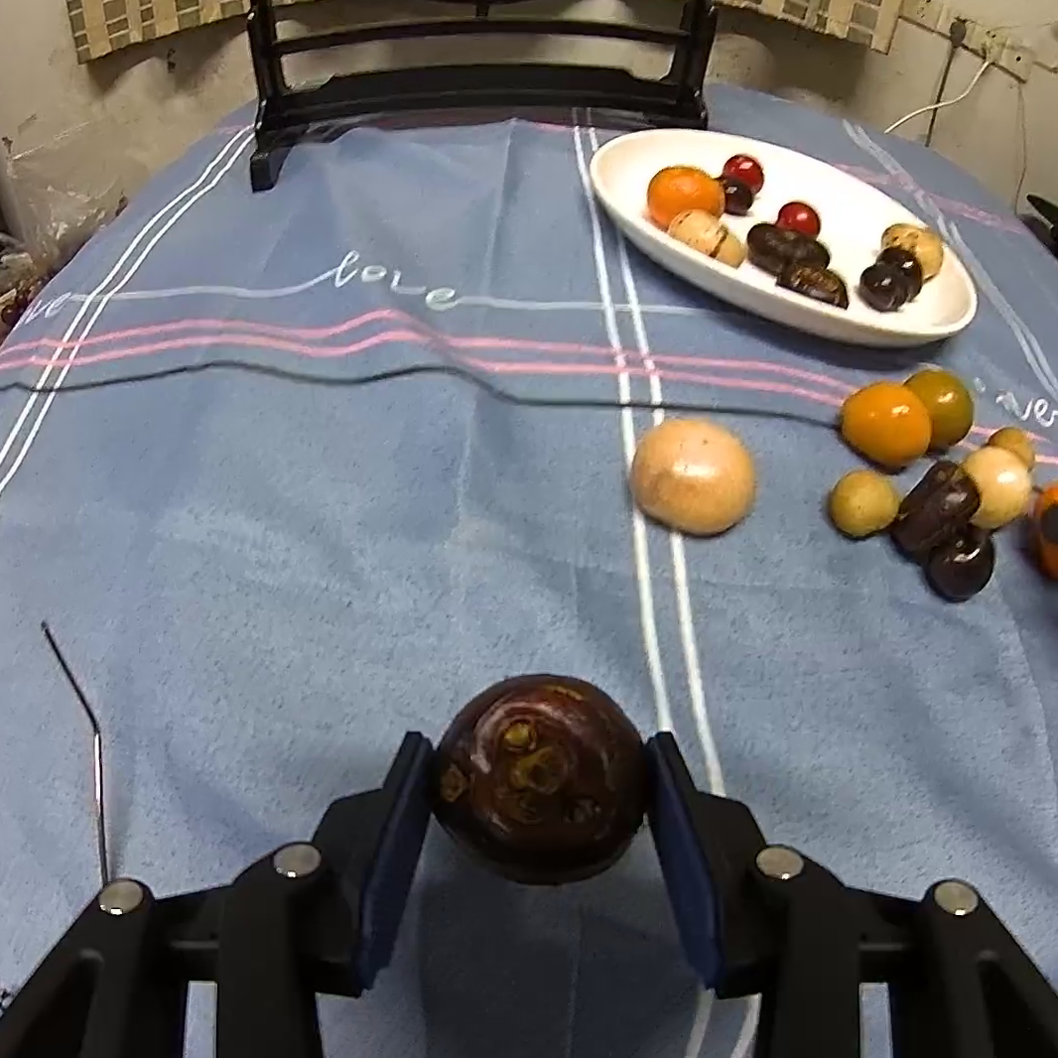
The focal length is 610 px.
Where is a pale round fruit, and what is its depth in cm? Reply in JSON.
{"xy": [693, 472], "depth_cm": 20.0}
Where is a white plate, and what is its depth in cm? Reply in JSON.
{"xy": [853, 208], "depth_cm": 34.5}
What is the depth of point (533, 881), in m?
0.109
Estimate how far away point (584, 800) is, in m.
0.105
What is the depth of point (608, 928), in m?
0.148
